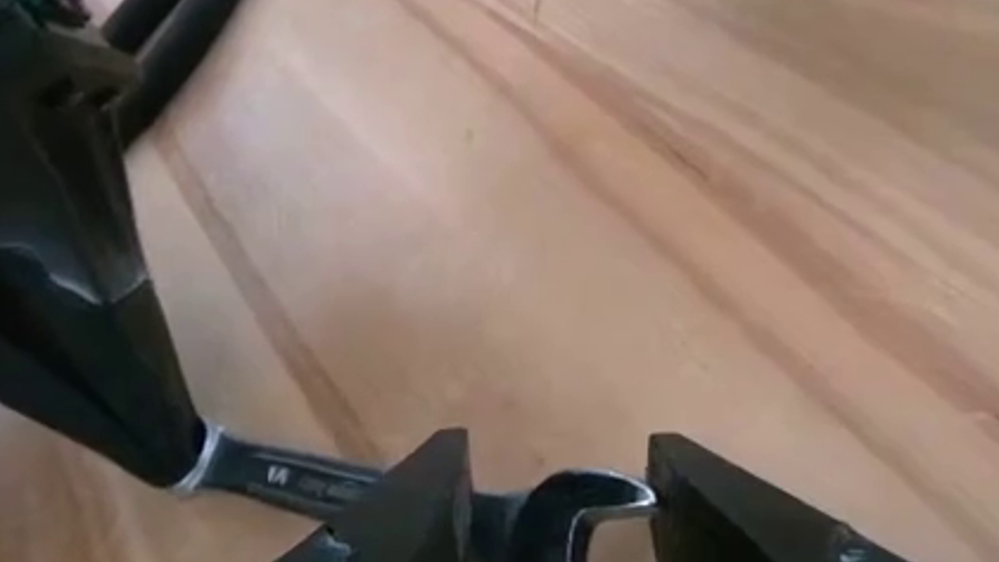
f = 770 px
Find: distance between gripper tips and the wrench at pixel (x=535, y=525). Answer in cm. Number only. 1.2
